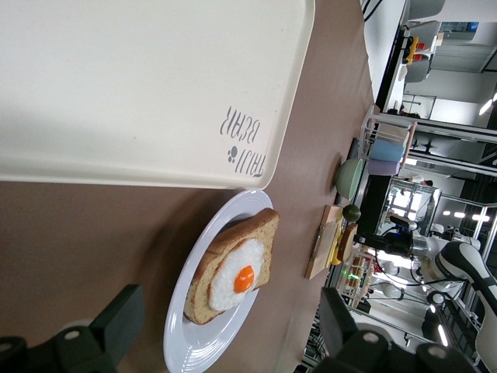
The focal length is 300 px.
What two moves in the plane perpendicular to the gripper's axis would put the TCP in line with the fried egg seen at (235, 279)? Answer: left: 7mm, down: 52mm
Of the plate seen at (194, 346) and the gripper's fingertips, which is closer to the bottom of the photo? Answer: the plate seen at (194, 346)
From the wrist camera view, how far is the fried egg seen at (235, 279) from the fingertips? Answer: 176mm
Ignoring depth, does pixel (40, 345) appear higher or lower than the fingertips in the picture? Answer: lower
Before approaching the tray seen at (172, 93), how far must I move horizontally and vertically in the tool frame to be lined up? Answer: left: 51mm, up: 130mm
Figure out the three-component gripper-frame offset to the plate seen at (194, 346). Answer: left: 52mm, down: 122mm, forward: 153mm
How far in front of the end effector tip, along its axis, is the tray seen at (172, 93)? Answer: 78mm
